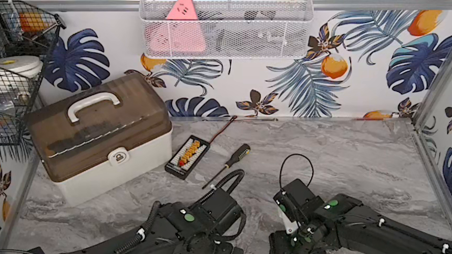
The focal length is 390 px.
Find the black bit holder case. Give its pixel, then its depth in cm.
(187, 157), 111.3 cm
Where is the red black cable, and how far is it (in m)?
(232, 119), 1.236 m
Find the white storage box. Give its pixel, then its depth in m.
(102, 138), 0.904 m
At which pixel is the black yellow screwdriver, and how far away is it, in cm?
(245, 149), 112.5 cm
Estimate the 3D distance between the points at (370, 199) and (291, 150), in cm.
25.7
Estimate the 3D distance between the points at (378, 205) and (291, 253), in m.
0.389
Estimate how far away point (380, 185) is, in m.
1.084
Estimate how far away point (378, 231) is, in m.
0.568
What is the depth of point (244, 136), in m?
1.192
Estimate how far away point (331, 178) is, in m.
1.101
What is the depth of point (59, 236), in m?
0.987
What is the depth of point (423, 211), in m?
1.025
